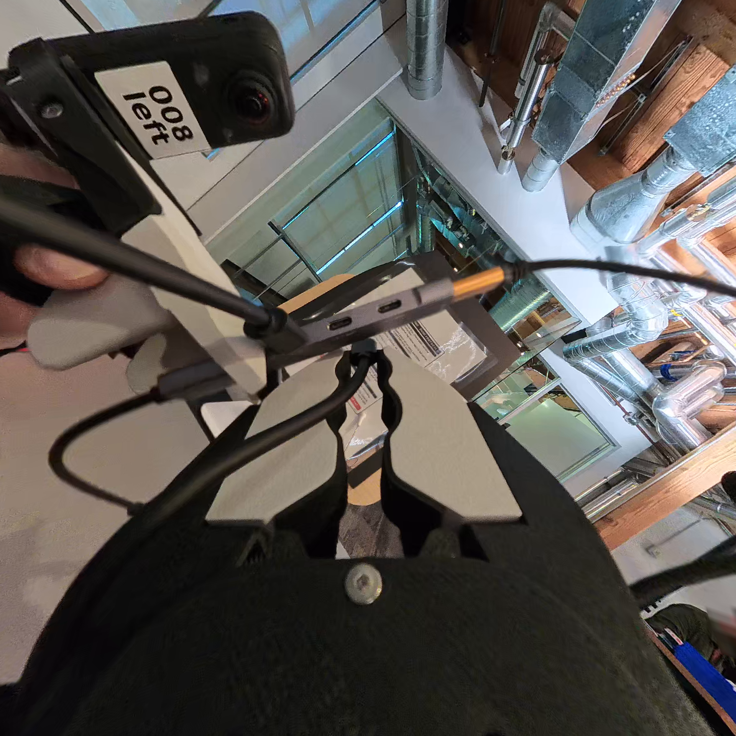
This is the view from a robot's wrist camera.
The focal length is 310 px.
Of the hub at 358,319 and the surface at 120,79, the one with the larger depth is the surface at 120,79.
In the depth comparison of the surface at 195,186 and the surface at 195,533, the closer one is the surface at 195,533.
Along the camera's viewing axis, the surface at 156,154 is 16.2 cm out.
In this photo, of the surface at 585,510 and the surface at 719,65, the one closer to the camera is the surface at 719,65.
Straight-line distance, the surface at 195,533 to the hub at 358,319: 7.6 cm.
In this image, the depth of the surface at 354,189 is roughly 454.6 cm.
